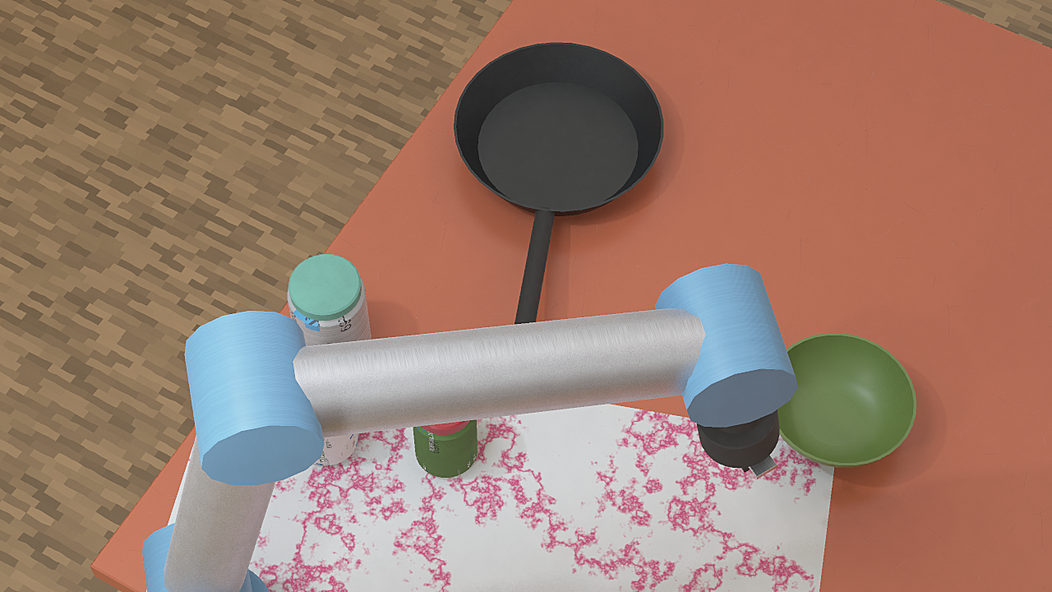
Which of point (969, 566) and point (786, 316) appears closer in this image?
point (969, 566)

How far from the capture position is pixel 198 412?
147.0 cm

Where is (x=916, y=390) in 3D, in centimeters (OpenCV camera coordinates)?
(41.9, 10.1, 202.1)

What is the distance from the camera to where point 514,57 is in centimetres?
220.5

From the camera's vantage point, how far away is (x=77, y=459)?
3007mm

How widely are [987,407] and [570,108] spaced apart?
1.936ft

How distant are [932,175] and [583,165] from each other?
1.317 ft

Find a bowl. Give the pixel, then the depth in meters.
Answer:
(846,401), 2.009 meters

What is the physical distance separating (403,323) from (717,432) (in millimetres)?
477

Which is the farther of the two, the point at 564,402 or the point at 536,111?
the point at 536,111

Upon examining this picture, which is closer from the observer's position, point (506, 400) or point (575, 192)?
point (506, 400)

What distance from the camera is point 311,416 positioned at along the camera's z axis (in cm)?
146.7

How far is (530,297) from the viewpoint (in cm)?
199.9

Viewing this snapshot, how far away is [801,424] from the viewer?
1.993 metres

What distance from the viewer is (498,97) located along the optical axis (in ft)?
7.259

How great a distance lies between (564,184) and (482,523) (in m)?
0.431

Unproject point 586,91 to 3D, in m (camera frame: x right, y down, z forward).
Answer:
(0.071, -0.241, 2.224)

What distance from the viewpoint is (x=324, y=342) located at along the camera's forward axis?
1.954 metres
